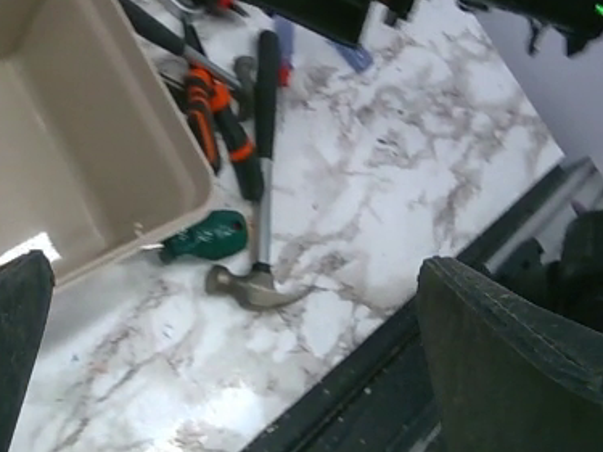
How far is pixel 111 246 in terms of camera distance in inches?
15.18

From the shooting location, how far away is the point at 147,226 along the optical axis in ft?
1.142

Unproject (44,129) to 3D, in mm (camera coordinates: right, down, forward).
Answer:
(-164, -61, 388)

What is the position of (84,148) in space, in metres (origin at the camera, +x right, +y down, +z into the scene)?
(-0.133, -0.047, 0.375)

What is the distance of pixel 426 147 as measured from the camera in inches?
24.88

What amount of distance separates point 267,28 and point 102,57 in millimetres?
244

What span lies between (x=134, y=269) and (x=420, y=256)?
0.887 ft

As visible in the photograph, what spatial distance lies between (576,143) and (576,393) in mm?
804

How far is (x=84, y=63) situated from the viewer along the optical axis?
34.7cm

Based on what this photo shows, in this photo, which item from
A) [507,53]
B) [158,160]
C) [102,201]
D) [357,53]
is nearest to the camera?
[158,160]

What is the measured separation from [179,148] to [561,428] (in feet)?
0.892

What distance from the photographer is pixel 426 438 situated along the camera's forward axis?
1.630 feet

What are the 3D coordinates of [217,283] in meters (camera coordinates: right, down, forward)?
(-0.056, 0.038, 0.419)

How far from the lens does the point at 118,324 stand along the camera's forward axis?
1.250ft

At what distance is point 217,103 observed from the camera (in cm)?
46.7

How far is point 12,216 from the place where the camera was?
1.178ft

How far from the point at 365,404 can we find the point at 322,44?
32.7cm

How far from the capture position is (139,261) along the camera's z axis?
15.86 inches

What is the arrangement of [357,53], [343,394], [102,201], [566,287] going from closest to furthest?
[102,201]
[343,394]
[566,287]
[357,53]

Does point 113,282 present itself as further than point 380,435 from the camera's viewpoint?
No

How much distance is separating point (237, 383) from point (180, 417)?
0.046 metres

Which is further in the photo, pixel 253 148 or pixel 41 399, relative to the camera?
pixel 253 148

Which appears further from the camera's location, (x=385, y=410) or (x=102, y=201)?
(x=385, y=410)
